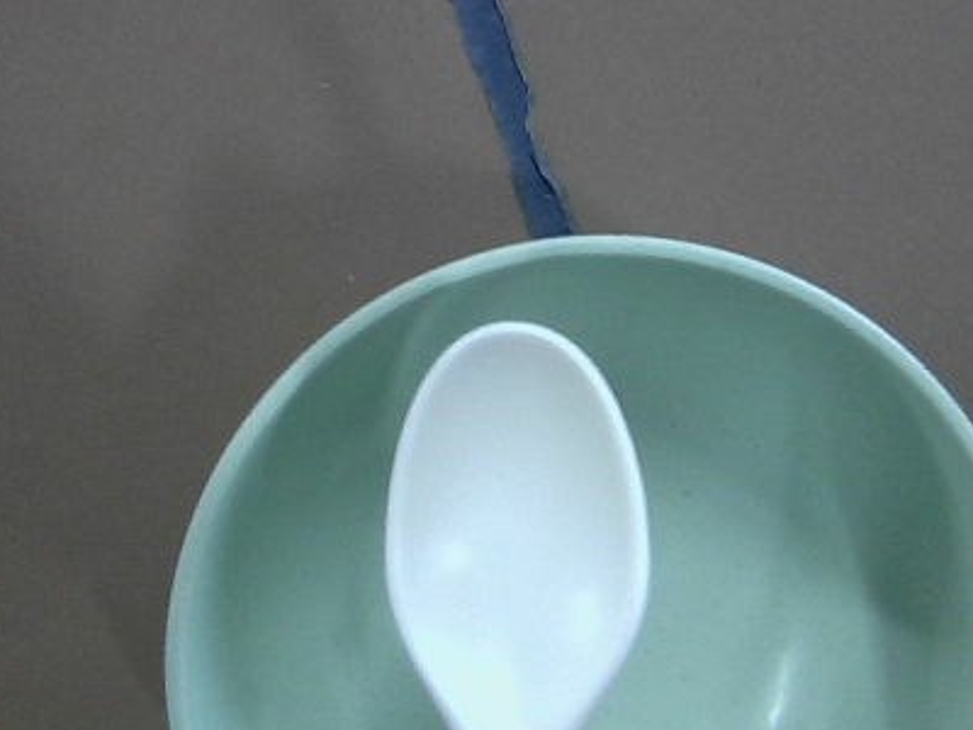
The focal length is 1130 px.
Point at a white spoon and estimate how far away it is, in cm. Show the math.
Pixel: (519, 541)
Opposite edges: (387, 590), (645, 590)
Size in pixels = 645 - 387 = 258 px
Real size ~ 3.6 cm
Depth = focal length * real size / size in pixels = 1130 * 3.6 / 258 = 15.8 cm
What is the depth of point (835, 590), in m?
0.210
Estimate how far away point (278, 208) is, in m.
0.227
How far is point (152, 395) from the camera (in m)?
0.229
